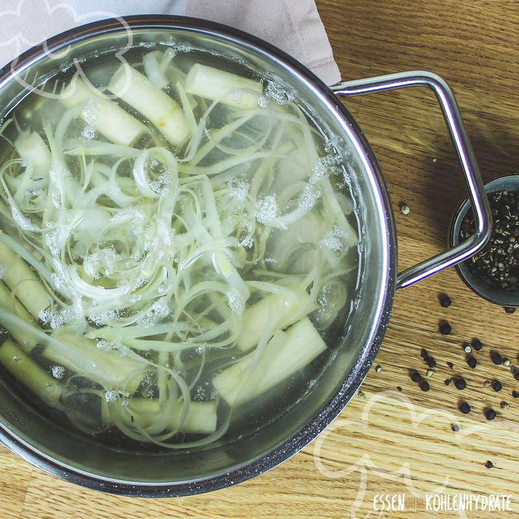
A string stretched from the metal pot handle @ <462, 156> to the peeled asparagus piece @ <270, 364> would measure 5 inches.
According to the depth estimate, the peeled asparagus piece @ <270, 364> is 16 inches from the camera.
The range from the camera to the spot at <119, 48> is 15 inches.
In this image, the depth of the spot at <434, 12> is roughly 17 inches.
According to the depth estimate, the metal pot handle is 15 inches from the camera.
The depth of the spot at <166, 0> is 16 inches.
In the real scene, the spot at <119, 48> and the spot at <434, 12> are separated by 7 inches, point to point.
